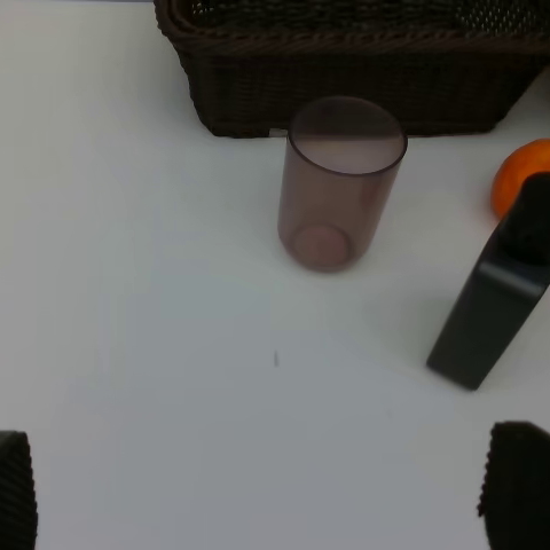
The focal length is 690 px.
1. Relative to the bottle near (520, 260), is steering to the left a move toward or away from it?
away from
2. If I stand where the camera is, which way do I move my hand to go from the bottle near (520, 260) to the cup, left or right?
left
